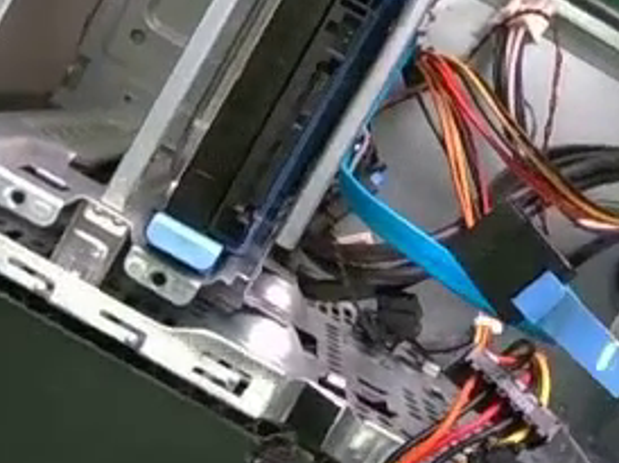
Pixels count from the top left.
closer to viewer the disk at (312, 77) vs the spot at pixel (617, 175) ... disk at (312, 77)
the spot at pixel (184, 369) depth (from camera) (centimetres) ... 19.2
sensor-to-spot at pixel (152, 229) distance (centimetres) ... 19.3
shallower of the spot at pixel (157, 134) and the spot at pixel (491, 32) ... spot at pixel (157, 134)
